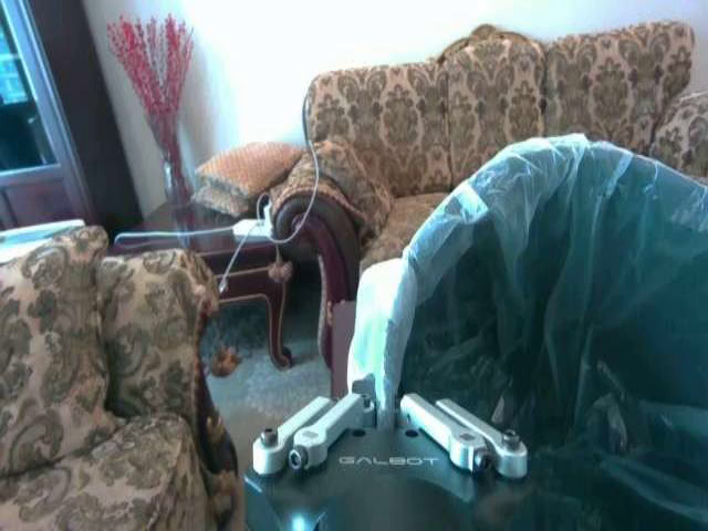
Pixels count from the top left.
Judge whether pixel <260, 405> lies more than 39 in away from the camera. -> yes
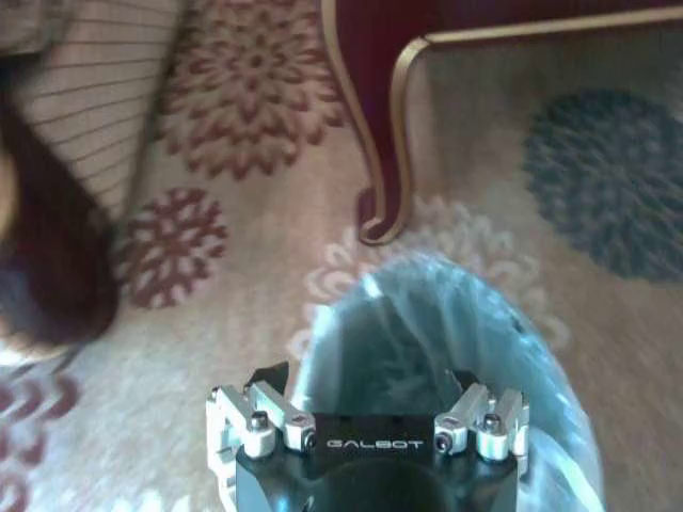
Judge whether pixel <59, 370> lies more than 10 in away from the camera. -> yes
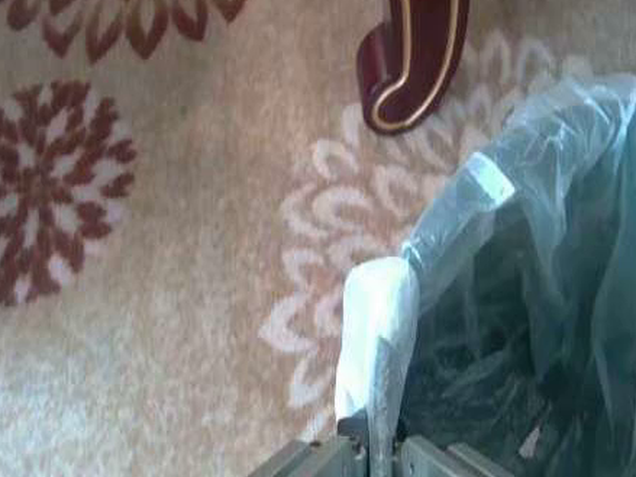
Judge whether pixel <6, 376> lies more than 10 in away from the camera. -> yes
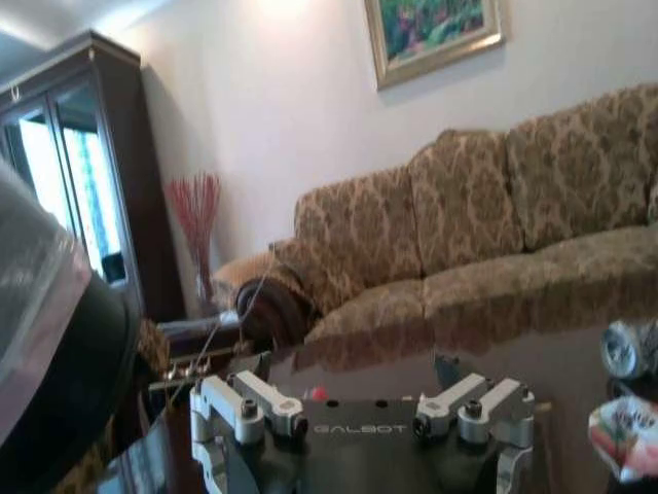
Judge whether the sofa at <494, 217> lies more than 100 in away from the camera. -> no
